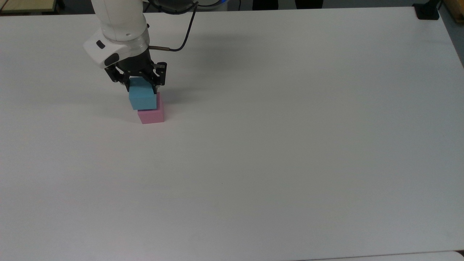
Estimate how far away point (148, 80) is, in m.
0.78
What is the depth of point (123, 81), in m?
0.79
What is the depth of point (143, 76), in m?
0.76
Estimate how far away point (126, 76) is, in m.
0.76
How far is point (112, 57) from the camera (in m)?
0.63
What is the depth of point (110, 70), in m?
0.75
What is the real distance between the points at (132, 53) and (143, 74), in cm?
10.1
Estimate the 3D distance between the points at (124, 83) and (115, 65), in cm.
7.0
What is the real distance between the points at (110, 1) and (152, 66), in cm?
22.0
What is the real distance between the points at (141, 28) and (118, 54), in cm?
6.9
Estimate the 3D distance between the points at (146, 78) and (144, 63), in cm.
6.2
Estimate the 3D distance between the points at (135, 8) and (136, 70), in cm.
16.6
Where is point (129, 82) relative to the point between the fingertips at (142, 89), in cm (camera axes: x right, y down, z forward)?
-2.8, -1.4, -1.7
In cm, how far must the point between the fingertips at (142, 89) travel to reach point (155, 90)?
3.7
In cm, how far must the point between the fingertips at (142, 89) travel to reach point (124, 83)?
4.9
